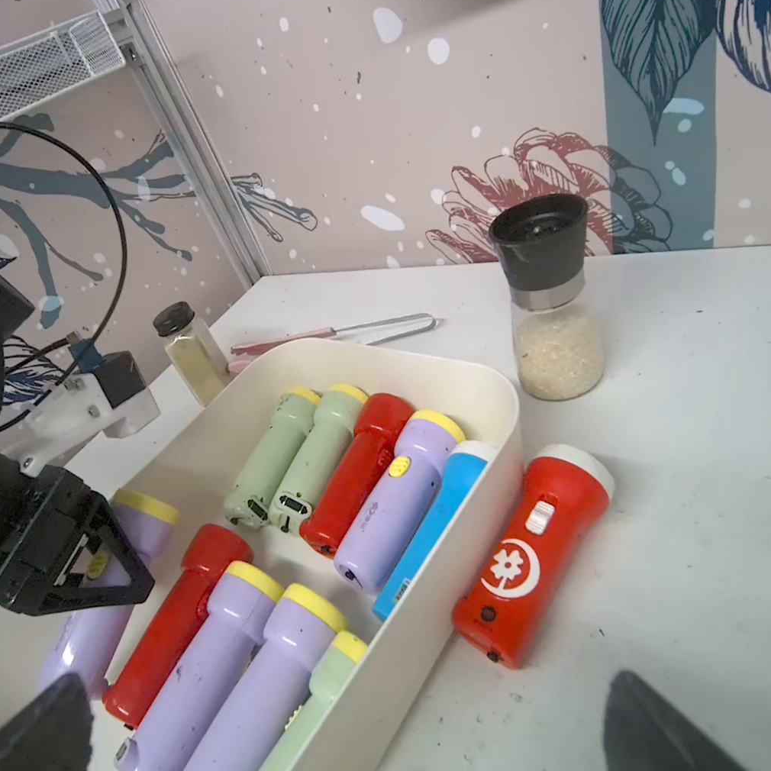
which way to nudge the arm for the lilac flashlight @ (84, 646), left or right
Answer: Left
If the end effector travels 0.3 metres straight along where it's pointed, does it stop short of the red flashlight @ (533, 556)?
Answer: No
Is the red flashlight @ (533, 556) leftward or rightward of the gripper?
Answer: Right
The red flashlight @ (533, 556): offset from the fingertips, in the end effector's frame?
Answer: Right by 9.7 centimetres / down by 10.1 centimetres / forward by 15.0 centimetres
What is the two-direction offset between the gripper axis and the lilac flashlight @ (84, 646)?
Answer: Left by 16.9 centimetres / down by 18.6 centimetres
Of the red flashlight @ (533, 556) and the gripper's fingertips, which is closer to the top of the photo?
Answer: The red flashlight @ (533, 556)
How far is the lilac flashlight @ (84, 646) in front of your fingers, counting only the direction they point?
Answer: 16.4 centimetres
